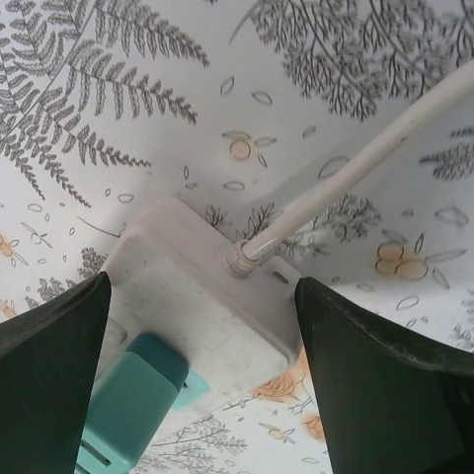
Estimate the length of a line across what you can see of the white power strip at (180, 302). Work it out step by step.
Actual size ~ 7.6 cm
Edge pixels: (122, 237), (255, 386)
Size in the image = sqrt((255 - 122)**2 + (386 - 237)**2) = 200 px
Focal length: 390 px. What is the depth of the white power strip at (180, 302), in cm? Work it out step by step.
Depth = focal length * actual size / size in the image = 390 * 7.6 / 200 = 14.8 cm
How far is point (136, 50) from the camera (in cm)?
13.3
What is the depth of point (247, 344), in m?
0.137
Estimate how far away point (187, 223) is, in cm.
14.7
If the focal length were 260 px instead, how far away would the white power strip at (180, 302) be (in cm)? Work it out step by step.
Depth = focal length * actual size / size in the image = 260 * 7.6 / 200 = 9.9 cm
